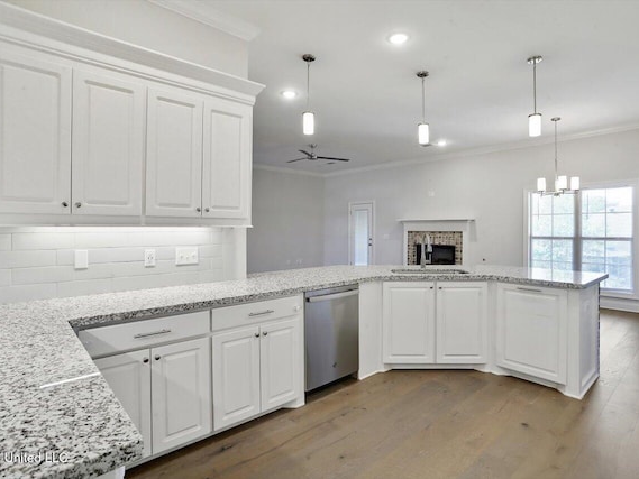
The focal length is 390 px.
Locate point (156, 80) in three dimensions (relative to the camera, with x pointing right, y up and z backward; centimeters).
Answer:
(-99, 97, -237)

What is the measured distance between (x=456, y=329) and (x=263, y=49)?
297cm

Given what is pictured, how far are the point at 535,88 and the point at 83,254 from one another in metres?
4.48

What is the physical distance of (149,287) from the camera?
261 cm

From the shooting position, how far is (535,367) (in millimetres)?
3036

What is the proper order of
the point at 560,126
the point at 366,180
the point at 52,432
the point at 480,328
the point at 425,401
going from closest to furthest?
the point at 52,432
the point at 425,401
the point at 480,328
the point at 560,126
the point at 366,180

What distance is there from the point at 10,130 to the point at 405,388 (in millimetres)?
2993

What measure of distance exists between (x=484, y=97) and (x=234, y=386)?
4.17 metres

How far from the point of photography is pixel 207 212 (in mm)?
2610

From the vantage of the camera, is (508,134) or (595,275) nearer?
(595,275)

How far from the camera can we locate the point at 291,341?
2643mm

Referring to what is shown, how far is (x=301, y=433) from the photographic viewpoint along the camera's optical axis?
2394 mm

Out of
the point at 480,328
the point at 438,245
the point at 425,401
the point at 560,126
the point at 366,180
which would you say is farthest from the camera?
the point at 366,180

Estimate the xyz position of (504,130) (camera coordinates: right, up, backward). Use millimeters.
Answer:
(2904, 1703, -5951)

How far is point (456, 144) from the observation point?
6.92 metres

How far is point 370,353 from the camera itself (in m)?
3.30

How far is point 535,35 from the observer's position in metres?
3.09

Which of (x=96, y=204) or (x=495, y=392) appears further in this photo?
(x=495, y=392)

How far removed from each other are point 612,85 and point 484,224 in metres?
3.39

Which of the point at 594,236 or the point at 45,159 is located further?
the point at 594,236

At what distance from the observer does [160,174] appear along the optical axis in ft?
7.87

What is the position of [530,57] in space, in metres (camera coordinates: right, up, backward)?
(1.93, 1.66, -3.47)

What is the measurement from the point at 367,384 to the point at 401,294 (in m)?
0.80
